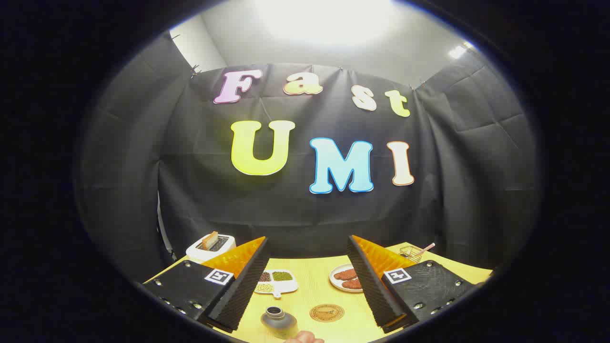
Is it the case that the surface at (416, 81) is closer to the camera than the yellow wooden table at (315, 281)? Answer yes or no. no
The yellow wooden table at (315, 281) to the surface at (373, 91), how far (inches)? 48.3in
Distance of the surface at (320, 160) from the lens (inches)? 28.9in
